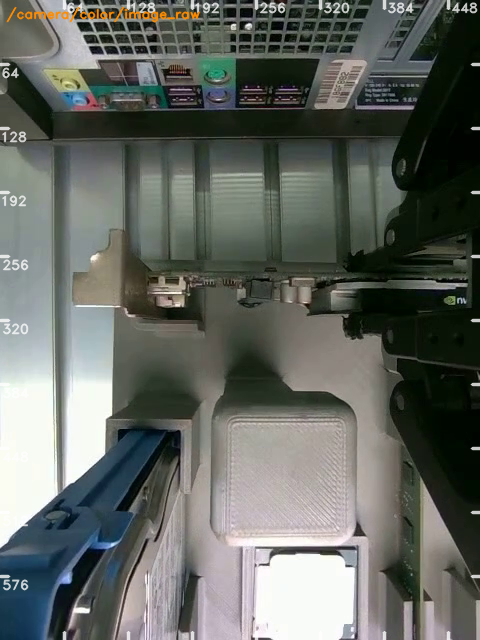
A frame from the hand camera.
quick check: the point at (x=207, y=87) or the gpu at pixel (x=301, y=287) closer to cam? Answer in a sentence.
It's the gpu at pixel (x=301, y=287).
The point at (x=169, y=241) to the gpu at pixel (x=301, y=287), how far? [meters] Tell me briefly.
About 0.101 m, straight-line.
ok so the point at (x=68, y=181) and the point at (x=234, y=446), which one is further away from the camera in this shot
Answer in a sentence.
The point at (x=68, y=181) lies farther out.
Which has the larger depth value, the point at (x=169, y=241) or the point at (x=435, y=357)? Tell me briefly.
The point at (x=169, y=241), by depth.
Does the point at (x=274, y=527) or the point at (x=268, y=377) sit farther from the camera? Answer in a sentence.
The point at (x=268, y=377) is more distant.
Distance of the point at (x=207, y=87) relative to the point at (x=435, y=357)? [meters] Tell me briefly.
Roughly 0.169 m in a straight line.
